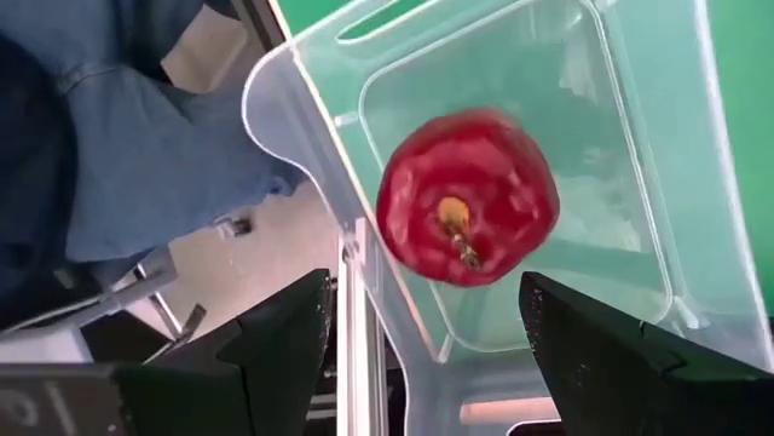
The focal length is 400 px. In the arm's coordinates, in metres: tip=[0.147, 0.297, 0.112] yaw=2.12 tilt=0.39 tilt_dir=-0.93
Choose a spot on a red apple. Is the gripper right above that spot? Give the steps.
Red apple: at (468, 198)
Where the gripper would land: (451, 254)
Gap right in the picture: about 0.003 m
Gap up in the picture: about 0.019 m
Picture right, in the arm's axes = (cos(yaw), sin(yaw)) = (cos(2.12), sin(2.12)) = (-0.522, 0.853)
Picture up, in the arm's axes = (-sin(yaw), cos(yaw)) = (-0.853, -0.522)
Move = gap right * picture right + gap up * picture up = 0.003 * (-0.522, 0.853) + 0.019 * (-0.853, -0.522) = (-0.018, -0.007) m
Target = tip + move = (0.147, 0.297) + (-0.018, -0.007) = (0.129, 0.290) m
Distance to move = sqrt((-0.018)^2 + (-0.007)^2) = 0.019 m
Lined up (within 0.02 m)? 0.019 < 0.02, so yes
